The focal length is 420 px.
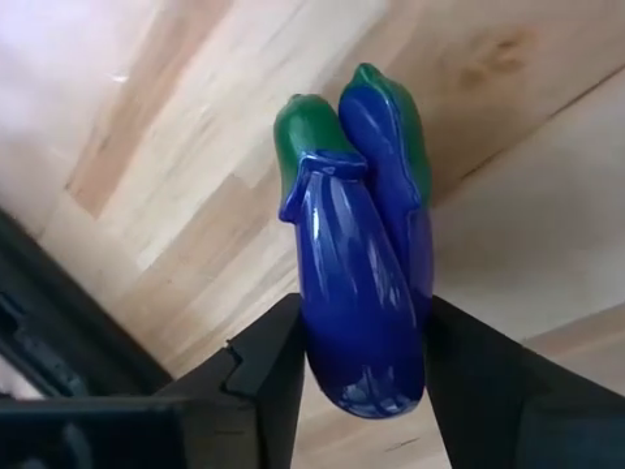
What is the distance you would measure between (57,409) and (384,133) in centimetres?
7.4

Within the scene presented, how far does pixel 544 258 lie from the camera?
0.13 m

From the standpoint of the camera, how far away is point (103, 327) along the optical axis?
0.23 meters

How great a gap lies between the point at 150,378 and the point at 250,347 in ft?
0.60

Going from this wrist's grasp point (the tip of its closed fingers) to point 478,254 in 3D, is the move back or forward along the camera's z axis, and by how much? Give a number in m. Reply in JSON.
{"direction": "forward", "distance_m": 0.027}

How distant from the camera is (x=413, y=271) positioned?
3.51 inches

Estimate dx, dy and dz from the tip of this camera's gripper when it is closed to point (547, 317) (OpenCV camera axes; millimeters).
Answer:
(66, 7, 29)

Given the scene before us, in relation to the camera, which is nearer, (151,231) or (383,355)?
(383,355)

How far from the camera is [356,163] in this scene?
0.09m

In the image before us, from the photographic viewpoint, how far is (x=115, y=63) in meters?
0.15

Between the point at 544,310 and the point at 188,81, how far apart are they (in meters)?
0.14

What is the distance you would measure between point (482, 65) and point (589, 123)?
3.2 cm

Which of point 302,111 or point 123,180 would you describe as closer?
point 302,111

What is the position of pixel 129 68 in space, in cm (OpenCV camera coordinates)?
(-6.6, -6.0, 15.4)

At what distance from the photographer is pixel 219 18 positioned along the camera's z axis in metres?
0.14

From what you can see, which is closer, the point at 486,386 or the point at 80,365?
the point at 486,386

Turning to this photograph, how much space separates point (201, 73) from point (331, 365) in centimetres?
10.8

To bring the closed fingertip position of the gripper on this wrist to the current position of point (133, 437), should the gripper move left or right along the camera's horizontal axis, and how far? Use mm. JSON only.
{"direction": "left", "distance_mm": 28}

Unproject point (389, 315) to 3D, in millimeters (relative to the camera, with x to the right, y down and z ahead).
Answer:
(16, 17, 85)

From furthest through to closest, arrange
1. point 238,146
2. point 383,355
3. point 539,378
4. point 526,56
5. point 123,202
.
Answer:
point 123,202 → point 238,146 → point 526,56 → point 383,355 → point 539,378

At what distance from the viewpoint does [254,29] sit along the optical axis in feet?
0.43

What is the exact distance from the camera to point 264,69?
0.450 feet

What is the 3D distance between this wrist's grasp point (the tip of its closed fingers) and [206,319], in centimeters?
11.7

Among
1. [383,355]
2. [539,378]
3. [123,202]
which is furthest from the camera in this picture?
[123,202]

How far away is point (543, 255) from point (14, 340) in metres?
0.27

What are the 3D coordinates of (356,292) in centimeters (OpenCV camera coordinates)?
(0.9, 1.2, 8.5)

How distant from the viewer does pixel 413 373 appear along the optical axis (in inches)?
3.43
